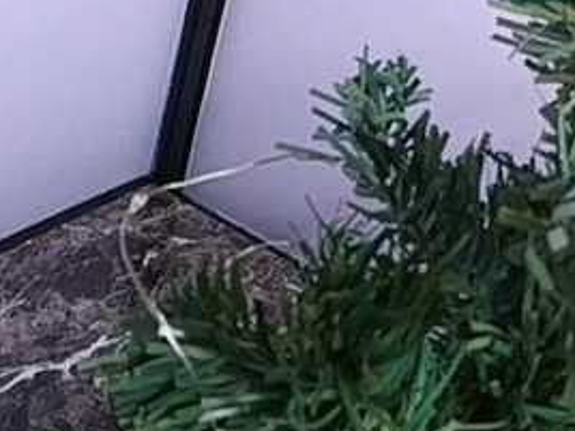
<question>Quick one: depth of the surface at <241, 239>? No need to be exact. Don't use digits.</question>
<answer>thirty inches</answer>
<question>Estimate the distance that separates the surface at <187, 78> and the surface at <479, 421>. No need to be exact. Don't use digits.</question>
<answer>twenty-nine inches</answer>
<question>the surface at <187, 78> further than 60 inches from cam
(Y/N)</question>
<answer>N</answer>
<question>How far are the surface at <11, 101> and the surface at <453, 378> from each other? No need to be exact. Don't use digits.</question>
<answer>twenty-three inches</answer>
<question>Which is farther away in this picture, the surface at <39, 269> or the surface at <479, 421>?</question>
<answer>the surface at <39, 269></answer>
